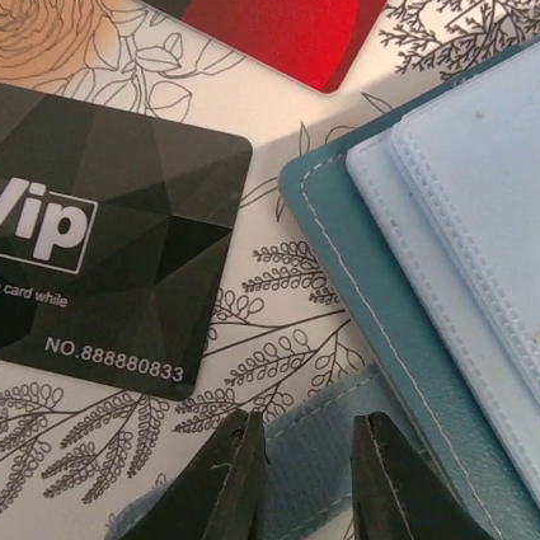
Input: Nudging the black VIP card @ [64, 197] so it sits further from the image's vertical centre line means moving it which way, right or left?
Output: left
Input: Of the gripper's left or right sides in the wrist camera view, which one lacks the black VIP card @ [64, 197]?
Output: right
